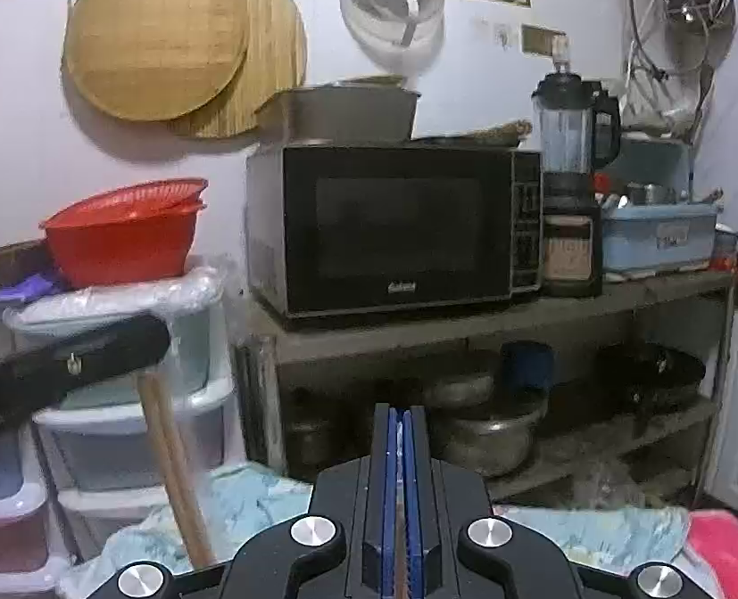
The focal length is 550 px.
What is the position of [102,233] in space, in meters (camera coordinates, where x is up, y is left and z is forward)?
(0.094, 0.389, 0.728)

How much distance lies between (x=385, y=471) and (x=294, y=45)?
3.687 ft

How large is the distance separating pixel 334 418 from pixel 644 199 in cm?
87.0

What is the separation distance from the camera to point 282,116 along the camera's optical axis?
825 mm

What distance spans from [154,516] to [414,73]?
104.8cm

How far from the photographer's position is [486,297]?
2.996 ft

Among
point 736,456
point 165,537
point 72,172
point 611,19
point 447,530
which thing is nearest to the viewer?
point 447,530

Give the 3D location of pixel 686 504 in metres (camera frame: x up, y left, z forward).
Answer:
(-0.595, -0.895, 1.294)

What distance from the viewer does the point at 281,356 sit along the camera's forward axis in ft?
2.61

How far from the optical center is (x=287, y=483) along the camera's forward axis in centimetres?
77.1

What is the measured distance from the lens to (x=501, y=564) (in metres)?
0.07

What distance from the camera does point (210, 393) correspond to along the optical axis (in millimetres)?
831

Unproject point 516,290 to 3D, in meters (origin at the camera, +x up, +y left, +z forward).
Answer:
(0.016, -0.263, 0.959)

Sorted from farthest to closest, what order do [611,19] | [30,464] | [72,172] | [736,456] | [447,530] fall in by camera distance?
1. [611,19]
2. [736,456]
3. [72,172]
4. [30,464]
5. [447,530]

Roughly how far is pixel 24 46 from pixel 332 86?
0.69 metres

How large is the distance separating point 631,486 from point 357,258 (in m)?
0.88

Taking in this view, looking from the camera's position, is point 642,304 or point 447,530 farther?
point 642,304

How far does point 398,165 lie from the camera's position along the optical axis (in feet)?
2.69

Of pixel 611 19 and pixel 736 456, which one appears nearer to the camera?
pixel 736 456

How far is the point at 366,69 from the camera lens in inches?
45.29

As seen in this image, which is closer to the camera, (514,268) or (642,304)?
(514,268)

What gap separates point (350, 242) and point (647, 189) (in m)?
0.79

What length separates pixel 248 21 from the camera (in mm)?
1010
